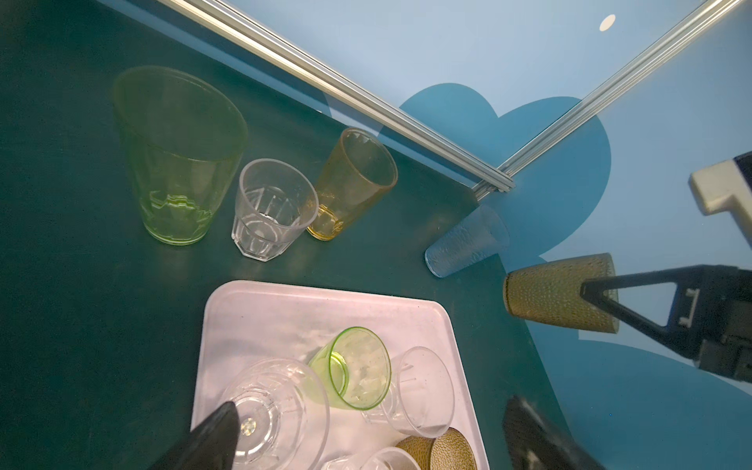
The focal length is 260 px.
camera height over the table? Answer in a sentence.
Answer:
It's 30.5 cm up.
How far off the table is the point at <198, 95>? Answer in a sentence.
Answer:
Its height is 13.1 cm.
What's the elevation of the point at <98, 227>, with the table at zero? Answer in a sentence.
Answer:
Its height is 0.0 cm.
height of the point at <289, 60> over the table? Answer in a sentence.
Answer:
It's 6.4 cm up.
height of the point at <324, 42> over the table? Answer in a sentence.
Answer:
It's 9.2 cm up.
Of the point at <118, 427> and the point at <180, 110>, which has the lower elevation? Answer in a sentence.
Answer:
It's the point at <118, 427>.
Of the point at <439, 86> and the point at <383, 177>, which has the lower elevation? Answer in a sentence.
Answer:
It's the point at <383, 177>.
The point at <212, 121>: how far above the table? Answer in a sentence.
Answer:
It's 11.8 cm up.
